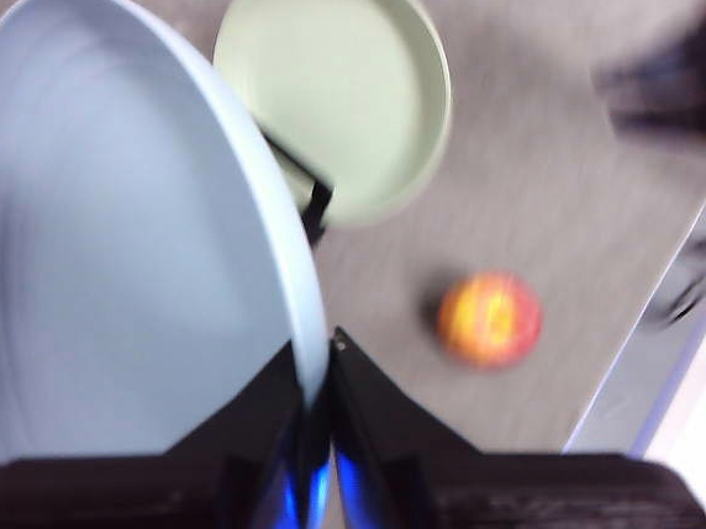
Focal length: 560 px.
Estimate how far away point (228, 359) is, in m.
0.152
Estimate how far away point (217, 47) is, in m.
0.461
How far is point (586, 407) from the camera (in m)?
0.462
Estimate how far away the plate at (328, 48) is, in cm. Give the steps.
Actual size ≈ 15.4 cm
Edge pixels: (269, 131), (429, 17)
Size in pixels = sqrt((429 - 269)^2 + (131 - 17)^2) = 196 px
Depth = focal length * actual size / size in pixels = 560 * 15.4 / 196 = 44.0 cm
